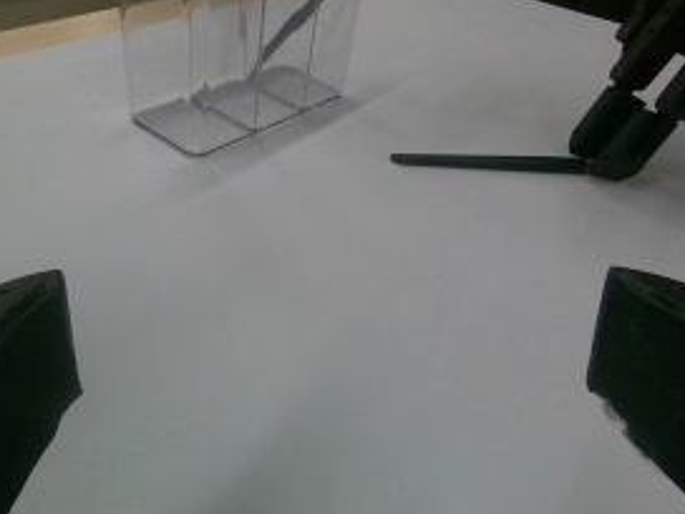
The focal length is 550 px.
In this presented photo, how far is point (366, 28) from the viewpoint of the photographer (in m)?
0.46

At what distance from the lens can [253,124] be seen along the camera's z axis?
0.29 meters

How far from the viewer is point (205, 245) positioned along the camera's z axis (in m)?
0.23

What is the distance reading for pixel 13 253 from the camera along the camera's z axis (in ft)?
0.66

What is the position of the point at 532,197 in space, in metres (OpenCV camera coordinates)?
(0.097, -0.030, 0.294)

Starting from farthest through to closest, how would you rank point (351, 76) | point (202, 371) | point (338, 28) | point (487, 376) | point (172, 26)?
point (351, 76) → point (338, 28) → point (172, 26) → point (487, 376) → point (202, 371)

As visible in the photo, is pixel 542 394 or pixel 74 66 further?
pixel 74 66

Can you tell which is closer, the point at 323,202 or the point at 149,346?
the point at 149,346

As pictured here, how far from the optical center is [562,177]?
0.32 metres

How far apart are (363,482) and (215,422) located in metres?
0.05

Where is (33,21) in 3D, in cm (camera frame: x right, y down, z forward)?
(-81.3, -62.3, 134.7)

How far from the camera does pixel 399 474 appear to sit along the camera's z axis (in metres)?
0.16

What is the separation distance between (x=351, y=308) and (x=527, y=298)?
7.6cm

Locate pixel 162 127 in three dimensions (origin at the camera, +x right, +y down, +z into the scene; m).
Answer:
(-0.094, -0.067, 0.274)

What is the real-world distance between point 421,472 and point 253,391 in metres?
0.06

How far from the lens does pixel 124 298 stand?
196 millimetres

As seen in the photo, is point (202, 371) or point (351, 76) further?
point (351, 76)

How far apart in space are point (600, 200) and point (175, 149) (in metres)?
0.22

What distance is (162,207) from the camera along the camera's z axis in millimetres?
239

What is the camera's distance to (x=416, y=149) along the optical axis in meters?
0.31

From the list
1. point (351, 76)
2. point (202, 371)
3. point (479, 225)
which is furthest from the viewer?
point (351, 76)

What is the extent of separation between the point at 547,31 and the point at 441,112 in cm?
22.6

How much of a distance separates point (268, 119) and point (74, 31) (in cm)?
24.4
